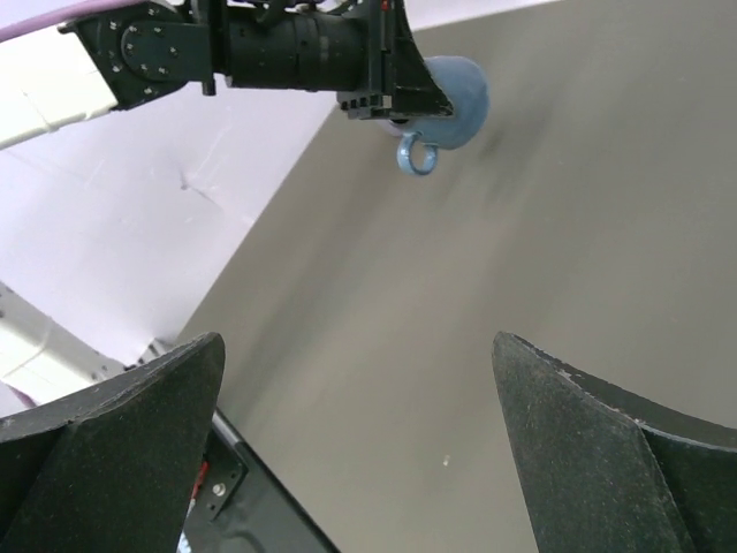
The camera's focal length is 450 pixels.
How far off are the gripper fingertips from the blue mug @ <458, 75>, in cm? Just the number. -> 36.0
